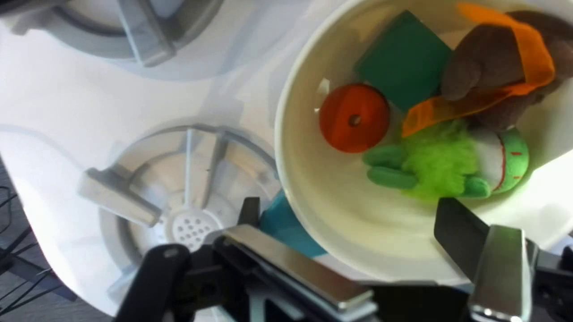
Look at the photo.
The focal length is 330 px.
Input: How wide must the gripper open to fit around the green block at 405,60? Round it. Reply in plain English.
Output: 4 centimetres or so.
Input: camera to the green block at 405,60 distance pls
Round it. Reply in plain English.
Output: Depth: 15 centimetres.
